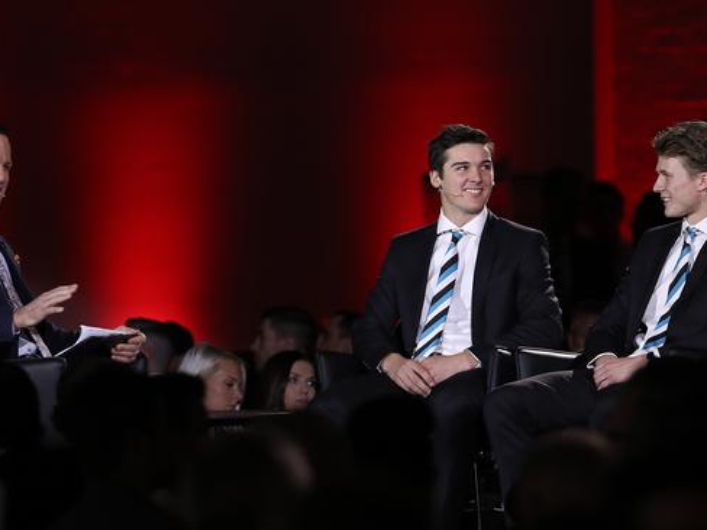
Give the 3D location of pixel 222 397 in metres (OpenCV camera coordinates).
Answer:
(-0.51, 0.52, 12.53)

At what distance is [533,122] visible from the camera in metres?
17.1

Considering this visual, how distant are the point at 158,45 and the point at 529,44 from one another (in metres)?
2.02

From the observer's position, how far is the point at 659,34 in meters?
16.4

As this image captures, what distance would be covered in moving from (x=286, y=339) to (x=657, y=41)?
268 centimetres

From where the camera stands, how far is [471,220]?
1117 centimetres

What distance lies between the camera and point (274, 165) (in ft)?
55.5

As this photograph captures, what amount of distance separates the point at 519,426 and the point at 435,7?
7488mm

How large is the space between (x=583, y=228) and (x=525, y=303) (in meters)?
4.24

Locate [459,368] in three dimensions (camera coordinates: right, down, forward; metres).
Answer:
(0.35, 0.34, 10.45)

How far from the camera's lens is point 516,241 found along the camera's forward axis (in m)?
11.0

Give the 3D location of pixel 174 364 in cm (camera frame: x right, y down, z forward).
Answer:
(-74, 41, 1340)

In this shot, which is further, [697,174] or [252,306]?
[252,306]

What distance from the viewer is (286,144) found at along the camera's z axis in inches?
668

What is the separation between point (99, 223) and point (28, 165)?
0.57 meters

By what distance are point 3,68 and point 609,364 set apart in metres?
6.82

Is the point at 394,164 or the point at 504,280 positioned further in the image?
the point at 394,164

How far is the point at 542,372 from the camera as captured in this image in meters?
10.4

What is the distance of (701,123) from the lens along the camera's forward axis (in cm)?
1035

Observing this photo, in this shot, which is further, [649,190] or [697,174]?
[649,190]

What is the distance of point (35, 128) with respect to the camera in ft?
53.1
